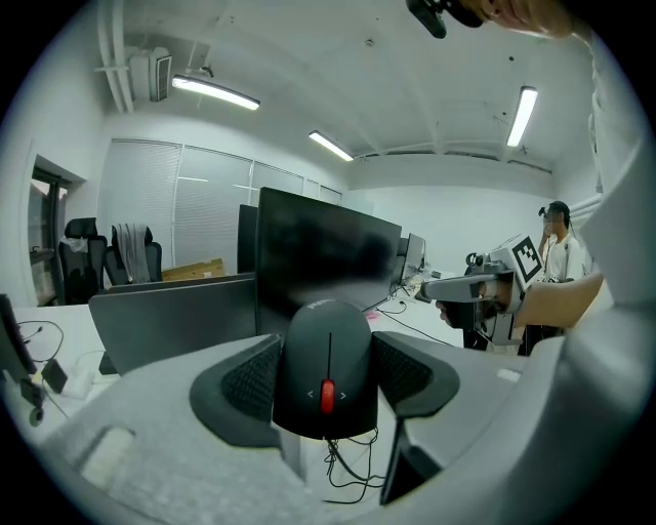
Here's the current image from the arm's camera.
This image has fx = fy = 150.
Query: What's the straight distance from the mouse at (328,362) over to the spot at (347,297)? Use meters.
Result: about 0.41 m
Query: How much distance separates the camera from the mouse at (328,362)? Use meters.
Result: about 0.07 m
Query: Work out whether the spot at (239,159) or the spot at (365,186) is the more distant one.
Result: the spot at (365,186)
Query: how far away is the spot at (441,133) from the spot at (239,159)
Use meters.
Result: about 4.09 m
